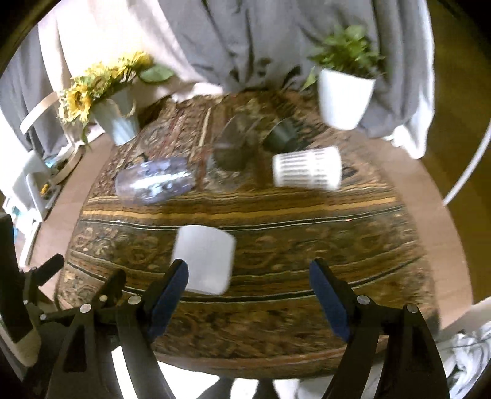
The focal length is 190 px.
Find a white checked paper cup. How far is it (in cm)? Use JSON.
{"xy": [318, 168], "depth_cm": 25.0}
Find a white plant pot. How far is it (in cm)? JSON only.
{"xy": [345, 94], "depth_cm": 32.1}
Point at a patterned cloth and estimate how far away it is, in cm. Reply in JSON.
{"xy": [268, 327], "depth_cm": 18.6}
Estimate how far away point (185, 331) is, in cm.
18.6
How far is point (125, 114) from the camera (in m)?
0.387
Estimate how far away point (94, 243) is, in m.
0.265
